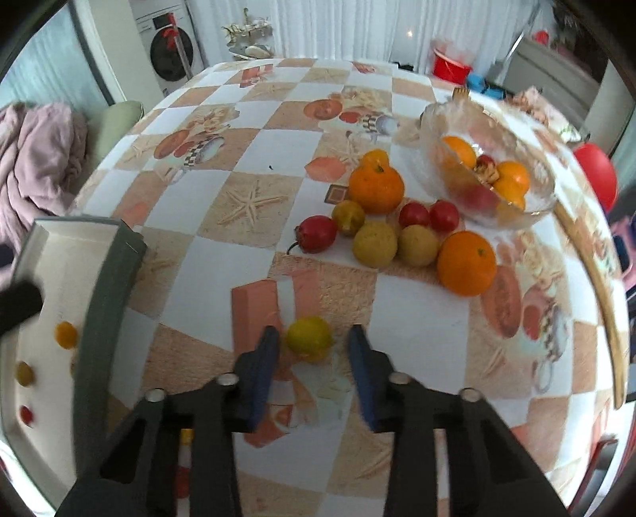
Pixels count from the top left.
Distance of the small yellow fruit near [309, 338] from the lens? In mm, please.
It's about 113 millimeters away.
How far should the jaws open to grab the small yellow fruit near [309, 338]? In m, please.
Around 0.024 meters across.
